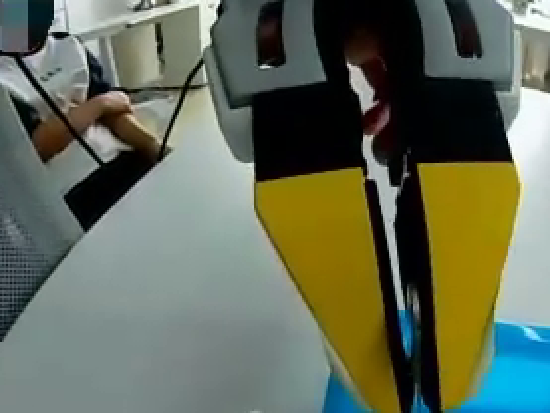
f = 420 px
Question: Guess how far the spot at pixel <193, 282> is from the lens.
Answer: 25.8 cm.

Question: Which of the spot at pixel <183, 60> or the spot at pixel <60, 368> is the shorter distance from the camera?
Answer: The spot at pixel <60, 368>.

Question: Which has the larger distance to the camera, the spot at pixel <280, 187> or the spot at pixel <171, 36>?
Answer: The spot at pixel <171, 36>.

